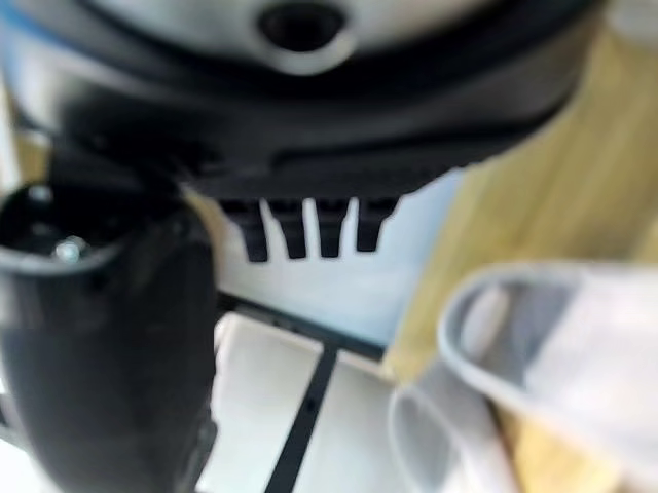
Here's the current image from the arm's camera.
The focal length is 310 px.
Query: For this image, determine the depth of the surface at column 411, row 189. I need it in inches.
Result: 2.9 inches
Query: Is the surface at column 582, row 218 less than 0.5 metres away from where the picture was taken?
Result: yes
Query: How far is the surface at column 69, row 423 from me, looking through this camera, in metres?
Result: 0.066 metres
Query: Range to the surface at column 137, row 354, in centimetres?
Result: 6.5 centimetres
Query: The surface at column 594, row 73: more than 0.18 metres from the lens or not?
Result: yes
